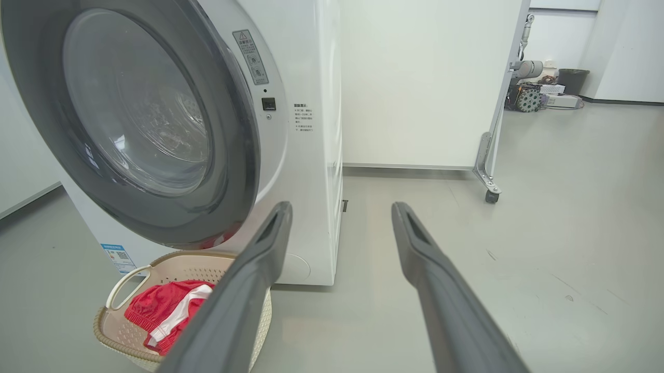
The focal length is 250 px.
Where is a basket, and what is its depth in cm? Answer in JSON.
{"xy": [183, 266], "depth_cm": 58.3}
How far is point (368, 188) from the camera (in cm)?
110.2
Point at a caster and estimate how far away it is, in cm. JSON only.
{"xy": [492, 197], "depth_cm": 95.3}
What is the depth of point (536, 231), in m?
0.814
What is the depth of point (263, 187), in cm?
50.2
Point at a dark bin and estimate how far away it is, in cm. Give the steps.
Position in the image: (572, 76)
Edges: (557, 80), (583, 82)
Size in the image = √((583 - 557)² + (82 - 80)²) = 26 px
True size ≈ 26.1 cm
Depth = focal length × true size / size in the image = 250 × 26.1 / 26 = 251.0 cm
